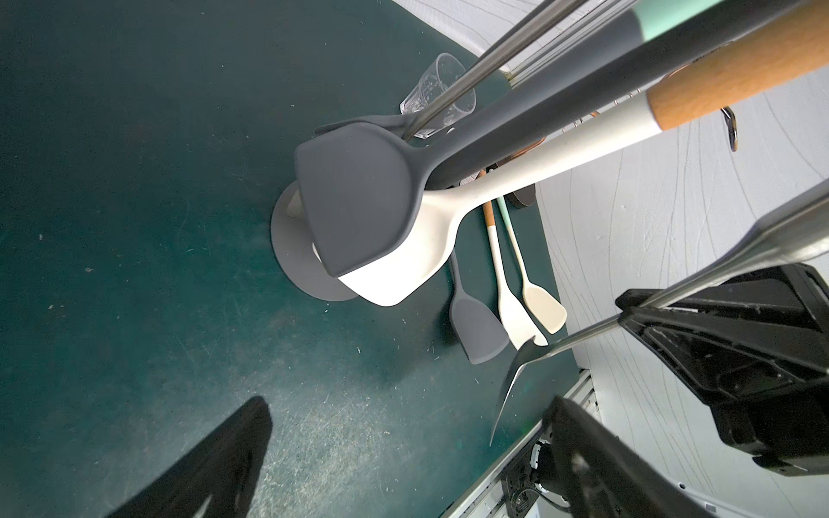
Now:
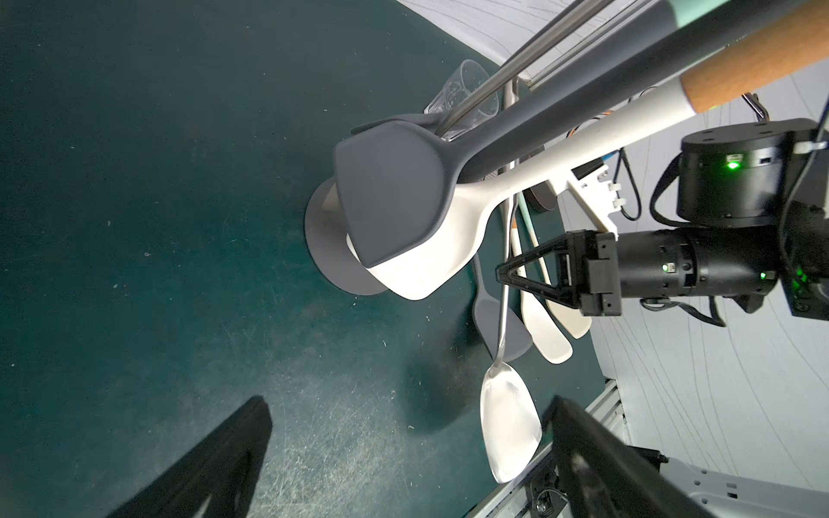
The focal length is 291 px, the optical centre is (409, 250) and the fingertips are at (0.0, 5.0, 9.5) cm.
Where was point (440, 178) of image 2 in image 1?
[406, 184]
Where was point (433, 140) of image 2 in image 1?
[399, 144]
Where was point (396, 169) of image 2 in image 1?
[359, 178]
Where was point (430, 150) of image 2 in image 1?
[396, 154]
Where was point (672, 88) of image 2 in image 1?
[638, 104]
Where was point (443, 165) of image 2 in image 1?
[410, 171]
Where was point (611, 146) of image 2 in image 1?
[577, 160]
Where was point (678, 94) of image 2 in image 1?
[644, 111]
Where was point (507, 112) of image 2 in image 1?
[478, 118]
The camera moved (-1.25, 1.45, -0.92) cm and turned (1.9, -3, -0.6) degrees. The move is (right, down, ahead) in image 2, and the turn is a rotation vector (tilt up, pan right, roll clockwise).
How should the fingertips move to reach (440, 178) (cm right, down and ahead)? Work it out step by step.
In image 1: (406, 184)
Lens distortion: small
With the camera's turn undone = (406, 184) rotated by (-1.9, 3, 0.6) degrees = (422, 194)
Shift in x = 422 - 440 = -18 px
Pixels from centre = 422 - 409 = 13 px
Depth = (focal length * move right - pixels from centre * move ahead) / shift = (291 * (-1.25) - 13 * (-0.92)) / (-18) = (-363.75 - (-11.96)) / (-18) = -351.79 / (-18) = 19.5 cm
Right of the camera ≈ 2.0 cm
Down from the camera ≈ -4.6 cm
Offset = (right, down, depth) - fingertips = (2.0, -4.6, 19.5) - (0.0, 5.0, 9.5) = (2.0, -9.6, 10.0) cm
Between the fingers? no
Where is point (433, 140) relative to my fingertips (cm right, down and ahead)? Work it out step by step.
In image 1: (399, 144)
Lens distortion: small
With the camera's turn undone = (399, 144) rotated by (-1.9, 3, 0.6) degrees = (415, 155)
Shift in x = 415 - 433 = -18 px
Pixels from centre = 415 - 409 = 6 px
Depth = (focal length * move right - pixels from centre * move ahead) / shift = (291 * (-1.25) - 6 * (-0.92)) / (-18) = (-363.75 - (-5.52)) / (-18) = -358.23 / (-18) = 19.9 cm
Right of the camera ≈ 1.6 cm
Down from the camera ≈ -7.1 cm
Offset = (right, down, depth) - fingertips = (1.6, -7.1, 19.9) - (0.0, 5.0, 9.5) = (1.6, -12.1, 10.4) cm
Between the fingers? no
